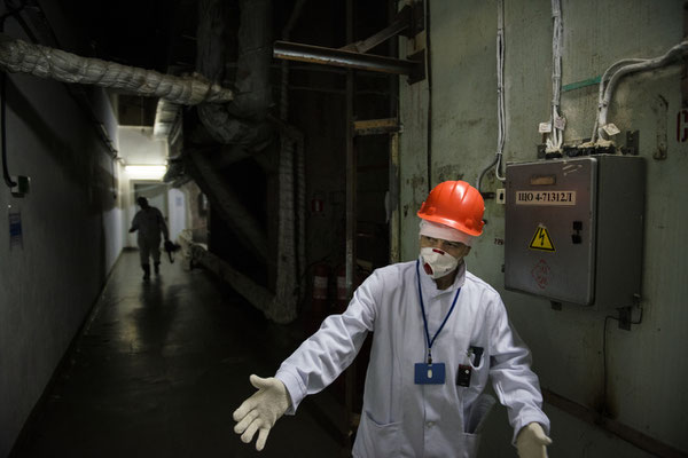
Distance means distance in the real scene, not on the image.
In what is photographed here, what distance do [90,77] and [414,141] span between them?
2.23 metres

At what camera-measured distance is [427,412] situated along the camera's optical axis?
1534 millimetres

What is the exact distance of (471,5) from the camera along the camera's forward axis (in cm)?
211

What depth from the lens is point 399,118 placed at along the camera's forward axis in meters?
2.70

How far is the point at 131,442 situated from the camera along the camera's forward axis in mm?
2801

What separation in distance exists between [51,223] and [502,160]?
3.65 meters

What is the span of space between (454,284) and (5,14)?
2882 millimetres

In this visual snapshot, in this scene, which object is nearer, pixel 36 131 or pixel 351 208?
pixel 351 208

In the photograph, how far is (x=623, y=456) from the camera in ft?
4.97

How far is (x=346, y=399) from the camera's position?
2744 millimetres

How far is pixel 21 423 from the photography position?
8.72 feet

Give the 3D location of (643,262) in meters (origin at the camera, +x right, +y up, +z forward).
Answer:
(1.00, -0.11, 1.44)

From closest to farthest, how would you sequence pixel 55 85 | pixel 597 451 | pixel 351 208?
pixel 597 451, pixel 351 208, pixel 55 85

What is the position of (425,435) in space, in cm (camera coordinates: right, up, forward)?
(29, -74, 153)

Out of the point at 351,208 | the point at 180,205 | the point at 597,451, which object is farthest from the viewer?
the point at 180,205

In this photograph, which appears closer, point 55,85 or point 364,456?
point 364,456

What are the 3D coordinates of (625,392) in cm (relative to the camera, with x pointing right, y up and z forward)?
(98, -57, 150)

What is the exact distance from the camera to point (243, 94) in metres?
3.84

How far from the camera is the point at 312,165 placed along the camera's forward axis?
4.89m

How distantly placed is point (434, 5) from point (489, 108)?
779mm

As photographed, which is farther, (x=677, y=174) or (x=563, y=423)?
(x=563, y=423)

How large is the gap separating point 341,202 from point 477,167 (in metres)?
2.92

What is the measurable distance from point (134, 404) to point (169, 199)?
11897mm
